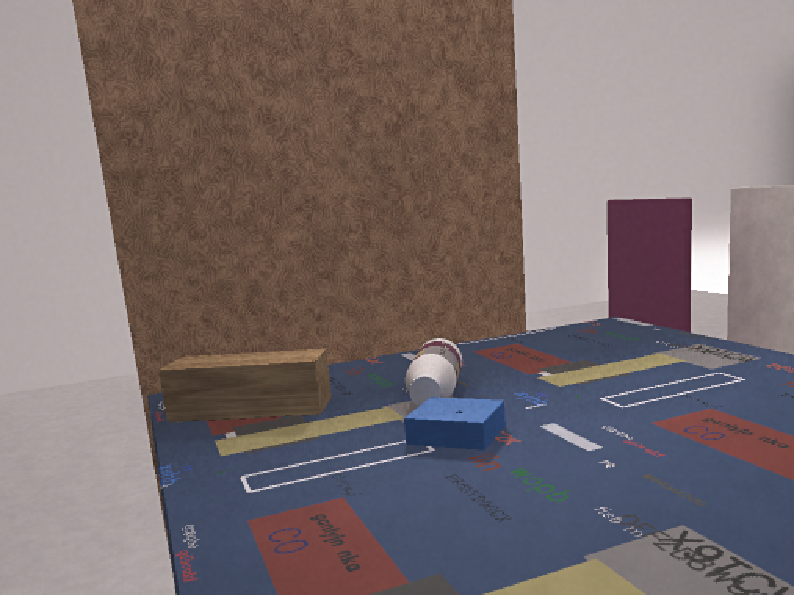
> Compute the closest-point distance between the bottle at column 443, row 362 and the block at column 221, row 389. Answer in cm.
8.5
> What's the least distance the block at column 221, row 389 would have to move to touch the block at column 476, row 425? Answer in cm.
12.0
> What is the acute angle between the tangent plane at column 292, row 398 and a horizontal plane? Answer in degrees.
90
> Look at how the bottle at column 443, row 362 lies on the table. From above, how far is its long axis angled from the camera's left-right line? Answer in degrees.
80
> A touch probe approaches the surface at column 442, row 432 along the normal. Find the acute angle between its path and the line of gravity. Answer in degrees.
90
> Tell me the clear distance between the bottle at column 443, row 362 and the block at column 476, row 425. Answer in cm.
1.0
